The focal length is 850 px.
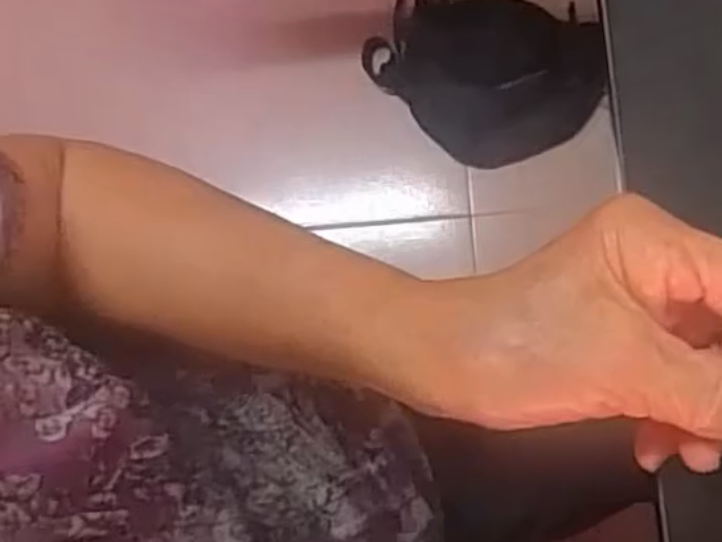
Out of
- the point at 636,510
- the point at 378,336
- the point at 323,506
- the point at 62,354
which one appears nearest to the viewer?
the point at 378,336

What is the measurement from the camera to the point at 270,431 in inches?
15.24

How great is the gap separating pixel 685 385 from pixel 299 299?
0.417ft

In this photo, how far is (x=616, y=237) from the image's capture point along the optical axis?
0.763ft

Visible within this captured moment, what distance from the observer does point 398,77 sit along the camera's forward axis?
3.685ft

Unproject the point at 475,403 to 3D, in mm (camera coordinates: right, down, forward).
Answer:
(34, 38, 249)

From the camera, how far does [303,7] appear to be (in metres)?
1.193

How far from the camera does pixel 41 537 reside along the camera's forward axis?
260 millimetres

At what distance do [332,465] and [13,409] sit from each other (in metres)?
0.152

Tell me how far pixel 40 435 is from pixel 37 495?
2.7cm

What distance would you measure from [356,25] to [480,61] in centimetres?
18.6

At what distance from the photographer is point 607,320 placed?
0.230m

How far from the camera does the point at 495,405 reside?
0.803ft

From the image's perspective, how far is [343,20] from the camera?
1.150m

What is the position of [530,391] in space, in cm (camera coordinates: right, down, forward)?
(4.8, 3.4, 23.9)

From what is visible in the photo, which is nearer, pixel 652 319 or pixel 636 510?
pixel 652 319

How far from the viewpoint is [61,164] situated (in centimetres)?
36.0

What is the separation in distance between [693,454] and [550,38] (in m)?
0.886

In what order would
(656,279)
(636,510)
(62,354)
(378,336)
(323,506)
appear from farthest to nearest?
1. (636,510)
2. (323,506)
3. (62,354)
4. (378,336)
5. (656,279)

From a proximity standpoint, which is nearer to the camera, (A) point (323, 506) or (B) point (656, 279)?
(B) point (656, 279)

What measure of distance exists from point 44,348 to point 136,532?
0.073 m

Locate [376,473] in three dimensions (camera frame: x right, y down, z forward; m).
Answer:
(0.009, 0.097, 0.429)
